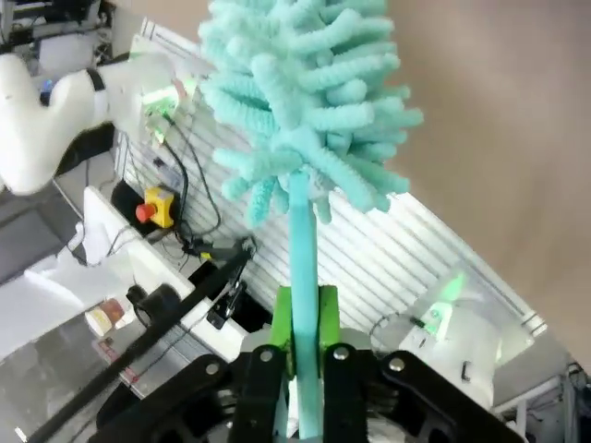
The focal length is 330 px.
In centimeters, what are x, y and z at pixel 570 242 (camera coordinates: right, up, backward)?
(31.1, -1.6, -28.6)

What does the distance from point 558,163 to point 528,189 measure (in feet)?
0.148

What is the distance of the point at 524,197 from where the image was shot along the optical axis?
0.299m

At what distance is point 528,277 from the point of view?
12.97 inches

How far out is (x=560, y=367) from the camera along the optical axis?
119.0 cm

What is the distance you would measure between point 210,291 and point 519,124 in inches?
18.49

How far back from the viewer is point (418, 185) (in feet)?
1.171

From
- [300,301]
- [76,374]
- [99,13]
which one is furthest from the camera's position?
[76,374]

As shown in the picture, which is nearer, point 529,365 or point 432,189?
point 432,189

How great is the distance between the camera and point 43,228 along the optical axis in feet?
10.666

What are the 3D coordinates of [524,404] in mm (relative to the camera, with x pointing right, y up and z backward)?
(1236, -949, -1306)

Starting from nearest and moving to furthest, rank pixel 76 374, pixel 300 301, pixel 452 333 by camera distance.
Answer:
pixel 300 301
pixel 452 333
pixel 76 374

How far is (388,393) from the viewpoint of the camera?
0.089m

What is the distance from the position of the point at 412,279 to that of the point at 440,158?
29.9 centimetres

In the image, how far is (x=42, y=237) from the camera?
3.128 metres

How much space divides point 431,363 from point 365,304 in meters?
0.207

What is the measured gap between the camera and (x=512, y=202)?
12.14 inches

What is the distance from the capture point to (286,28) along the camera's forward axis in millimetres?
90

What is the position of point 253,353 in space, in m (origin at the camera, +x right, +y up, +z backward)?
(-0.013, -0.040, -0.101)

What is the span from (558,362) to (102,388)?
5.991 ft

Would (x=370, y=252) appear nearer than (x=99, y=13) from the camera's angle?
Yes

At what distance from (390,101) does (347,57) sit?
1.9 cm

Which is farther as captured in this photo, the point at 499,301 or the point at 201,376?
the point at 499,301
